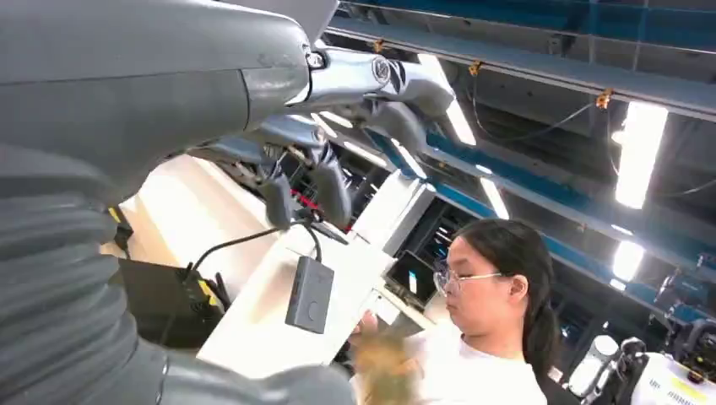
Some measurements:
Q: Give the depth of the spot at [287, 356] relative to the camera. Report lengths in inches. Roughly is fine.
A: about 17in
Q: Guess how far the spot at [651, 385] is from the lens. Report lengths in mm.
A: about 1307mm
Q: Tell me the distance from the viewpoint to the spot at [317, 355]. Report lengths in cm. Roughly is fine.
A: about 46cm
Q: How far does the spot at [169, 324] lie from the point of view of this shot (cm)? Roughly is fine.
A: about 44cm
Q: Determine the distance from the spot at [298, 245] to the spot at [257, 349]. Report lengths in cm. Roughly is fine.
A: about 13cm
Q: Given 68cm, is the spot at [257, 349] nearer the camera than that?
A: yes
